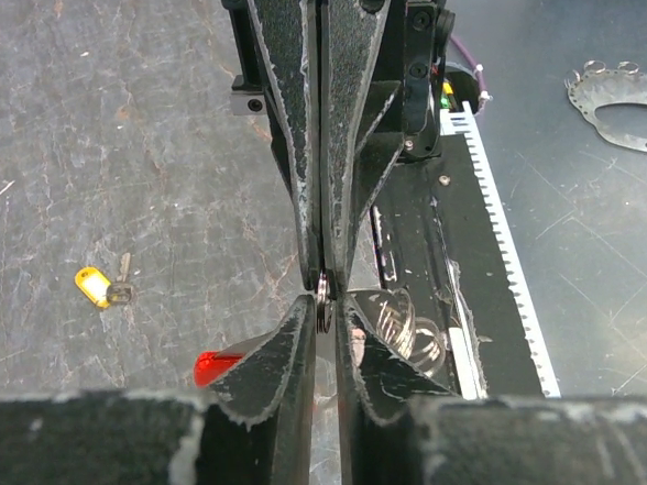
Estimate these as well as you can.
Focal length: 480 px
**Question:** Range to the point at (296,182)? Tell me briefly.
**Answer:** Roughly 0.131 meters.

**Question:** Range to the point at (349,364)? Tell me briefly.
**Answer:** Roughly 0.093 meters.

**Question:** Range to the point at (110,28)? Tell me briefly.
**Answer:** Roughly 0.625 meters.

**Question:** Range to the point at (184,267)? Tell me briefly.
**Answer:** Roughly 0.446 meters.

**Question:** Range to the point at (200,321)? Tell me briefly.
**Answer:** Roughly 0.419 meters.

